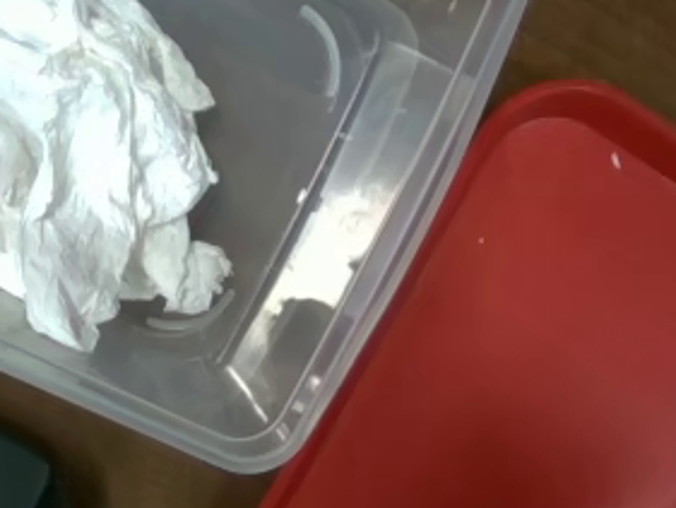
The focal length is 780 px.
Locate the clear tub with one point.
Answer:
(393, 66)

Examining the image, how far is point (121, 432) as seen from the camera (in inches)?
12.63

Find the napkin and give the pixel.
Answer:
[56, 114]

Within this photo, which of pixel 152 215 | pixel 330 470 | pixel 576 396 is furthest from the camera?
pixel 576 396

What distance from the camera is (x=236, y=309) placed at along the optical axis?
0.326 meters

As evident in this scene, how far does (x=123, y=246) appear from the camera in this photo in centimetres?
27.4

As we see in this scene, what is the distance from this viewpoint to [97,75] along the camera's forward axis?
0.257 metres

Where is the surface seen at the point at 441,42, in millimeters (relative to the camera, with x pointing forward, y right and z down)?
(286, 34, -74)

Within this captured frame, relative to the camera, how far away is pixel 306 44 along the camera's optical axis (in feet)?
1.076

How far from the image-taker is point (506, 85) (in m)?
0.359

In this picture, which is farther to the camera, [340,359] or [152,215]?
[152,215]

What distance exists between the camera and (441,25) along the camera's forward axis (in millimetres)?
292

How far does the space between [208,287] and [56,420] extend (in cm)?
9.2

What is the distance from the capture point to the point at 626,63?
0.375 meters

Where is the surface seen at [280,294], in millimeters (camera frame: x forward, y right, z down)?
(330, -25, 17)

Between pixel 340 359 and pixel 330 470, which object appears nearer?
pixel 340 359

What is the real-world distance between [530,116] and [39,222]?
0.703 feet

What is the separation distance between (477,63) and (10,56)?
0.559 ft

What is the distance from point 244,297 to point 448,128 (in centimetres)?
12.2
